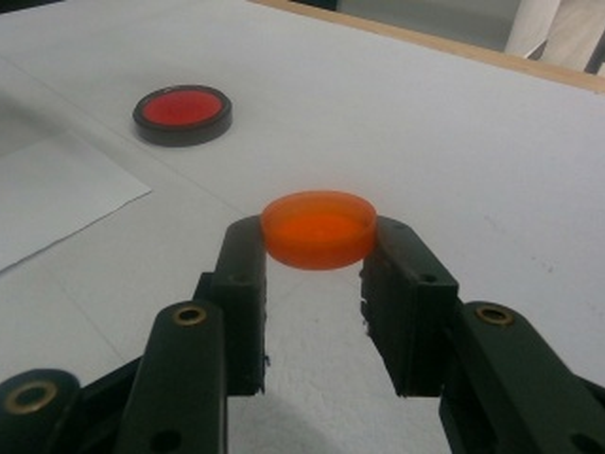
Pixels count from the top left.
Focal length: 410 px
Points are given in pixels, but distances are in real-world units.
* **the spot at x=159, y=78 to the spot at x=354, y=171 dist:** 8.1 inches
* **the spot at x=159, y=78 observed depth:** 13.8 inches
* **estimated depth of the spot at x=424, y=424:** 5.7 inches
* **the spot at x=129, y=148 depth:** 10.6 inches
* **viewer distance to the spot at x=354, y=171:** 10.0 inches
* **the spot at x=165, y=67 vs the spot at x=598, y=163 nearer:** The spot at x=598, y=163
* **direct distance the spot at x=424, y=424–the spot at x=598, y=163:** 8.6 inches
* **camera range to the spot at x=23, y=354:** 6.2 inches
